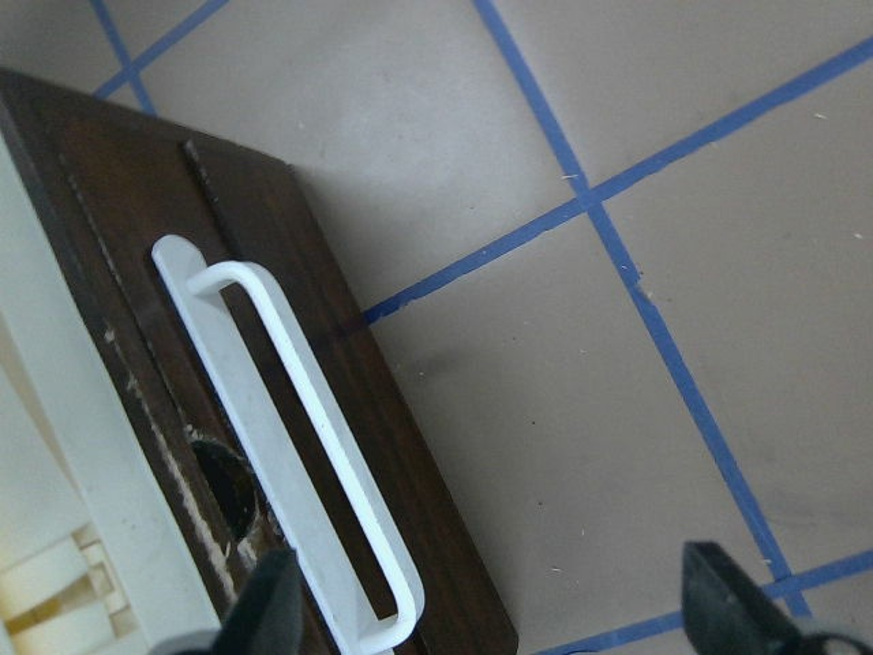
Which direction and how far sideways to align the fingertips with the white bar handle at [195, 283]?
1) 4.3 inches to the left
2) 4.3 inches to the right
1) 4.3 inches to the left
What is the remaining forward travel for the fingers to reach the white bar handle?
1) 2.5 inches
2) 3.7 inches
2) 3.7 inches
In the end effector frame, what up/down move lines me up with the white bar handle?
1) 2.6 inches down
2) 2.6 inches up
2) 2.6 inches up
